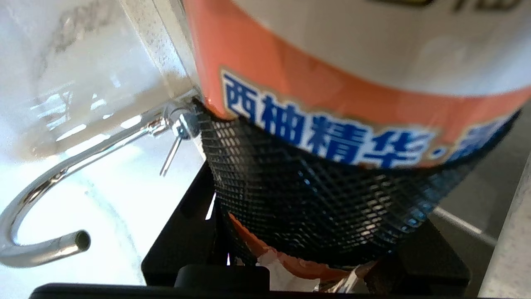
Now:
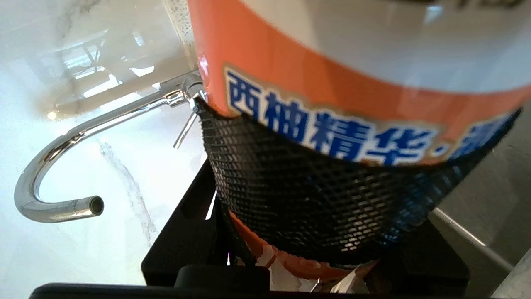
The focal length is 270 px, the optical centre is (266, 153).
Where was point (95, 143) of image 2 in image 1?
[77, 182]
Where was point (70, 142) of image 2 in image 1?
[51, 181]
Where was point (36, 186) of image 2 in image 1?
[14, 229]
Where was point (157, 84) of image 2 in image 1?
[138, 116]
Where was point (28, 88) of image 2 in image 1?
[3, 132]
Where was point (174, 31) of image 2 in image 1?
[152, 64]
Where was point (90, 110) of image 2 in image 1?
[71, 148]
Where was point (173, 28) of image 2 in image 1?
[149, 60]
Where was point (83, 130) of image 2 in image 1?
[64, 167]
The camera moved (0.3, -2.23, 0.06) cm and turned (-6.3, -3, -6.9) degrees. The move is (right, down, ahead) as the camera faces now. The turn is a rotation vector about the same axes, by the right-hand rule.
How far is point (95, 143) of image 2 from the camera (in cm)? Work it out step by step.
Same point in image 1: (77, 182)
Lens distortion: small
Without the rotation = (77, 182) rotated by (6.3, 3, 6.9) degrees = (97, 131)
Parallax in y = 131 − 143 = -12 px
Pixels from centre = 131 − 153 = -22 px
Depth = (focal length × move down − pixels from centre × move ahead) / parallax = (270 × (-2.23) − (-22) × 0.06) / (-12) = (-602.1 − (-1.32)) / (-12) = -600.78 / (-12) = 50.1 cm
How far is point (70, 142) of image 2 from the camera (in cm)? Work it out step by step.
Same point in image 1: (51, 181)
Lens distortion: small
Without the rotation = (51, 181) rotated by (6.3, 3, 6.9) degrees = (73, 127)
Parallax in y = 127 − 142 = -15 px
Pixels from centre = 127 − 153 = -26 px
Depth = (focal length × move down − pixels from centre × move ahead) / parallax = (270 × (-2.23) − (-26) × 0.06) / (-15) = (-602.1 − (-1.56)) / (-15) = -600.54 / (-15) = 40.0 cm
